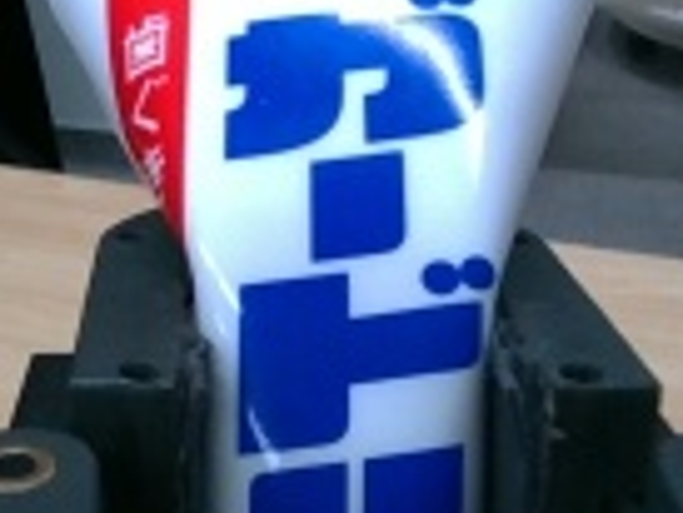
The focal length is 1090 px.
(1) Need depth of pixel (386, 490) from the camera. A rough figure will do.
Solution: 8cm
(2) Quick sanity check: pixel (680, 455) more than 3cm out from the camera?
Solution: yes
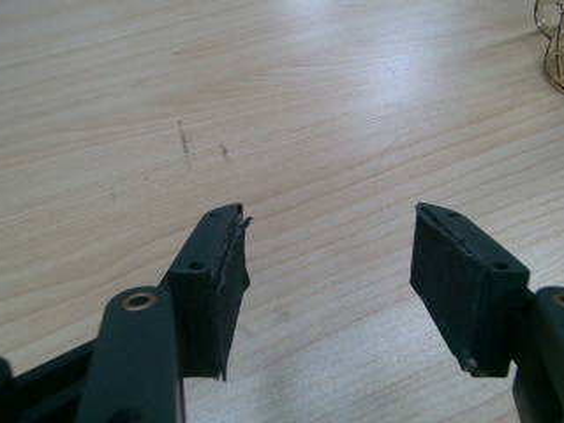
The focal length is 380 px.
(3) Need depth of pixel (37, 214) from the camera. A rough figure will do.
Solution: 20cm
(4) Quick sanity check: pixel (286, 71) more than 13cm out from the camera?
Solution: yes
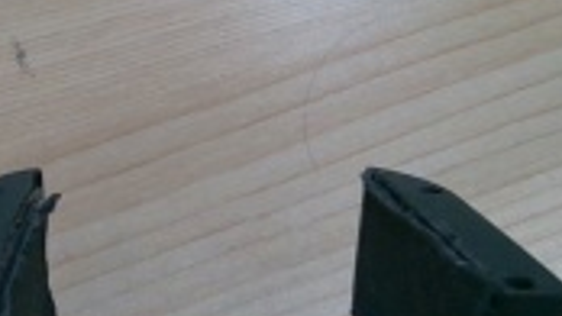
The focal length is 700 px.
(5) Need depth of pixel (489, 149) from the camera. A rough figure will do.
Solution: 19cm
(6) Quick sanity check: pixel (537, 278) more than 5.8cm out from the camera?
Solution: yes
